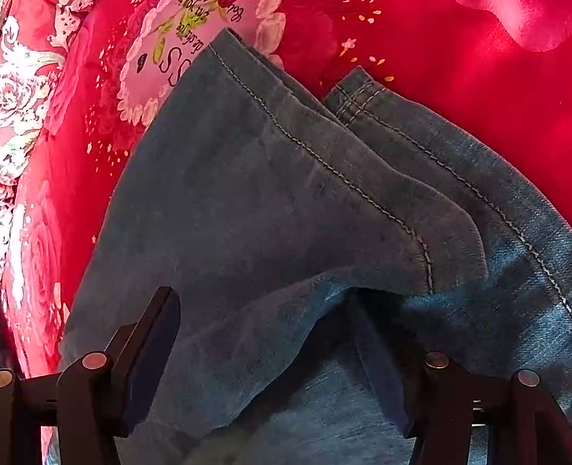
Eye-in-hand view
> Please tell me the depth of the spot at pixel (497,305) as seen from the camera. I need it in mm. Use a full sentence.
The depth of the spot at pixel (497,305) is 96 millimeters.
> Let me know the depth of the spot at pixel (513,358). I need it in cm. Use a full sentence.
The spot at pixel (513,358) is at a depth of 8.9 centimeters.
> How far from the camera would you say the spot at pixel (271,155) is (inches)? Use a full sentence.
Looking through the camera, the spot at pixel (271,155) is about 6.1 inches away.
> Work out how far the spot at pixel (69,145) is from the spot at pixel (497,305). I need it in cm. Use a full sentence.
The actual distance between the spot at pixel (69,145) and the spot at pixel (497,305) is close to 47.1 centimeters.
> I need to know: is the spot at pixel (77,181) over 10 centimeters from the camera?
yep
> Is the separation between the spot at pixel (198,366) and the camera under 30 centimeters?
yep
